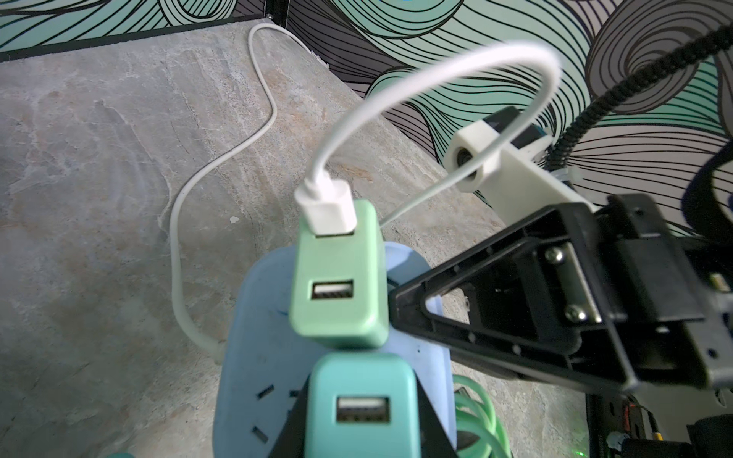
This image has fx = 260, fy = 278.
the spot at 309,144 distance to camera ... 0.35 m
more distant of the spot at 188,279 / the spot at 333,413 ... The spot at 188,279
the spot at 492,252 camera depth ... 0.11 m
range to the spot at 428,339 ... 0.10 m
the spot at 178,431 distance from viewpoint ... 0.17 m
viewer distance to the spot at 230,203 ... 0.26 m
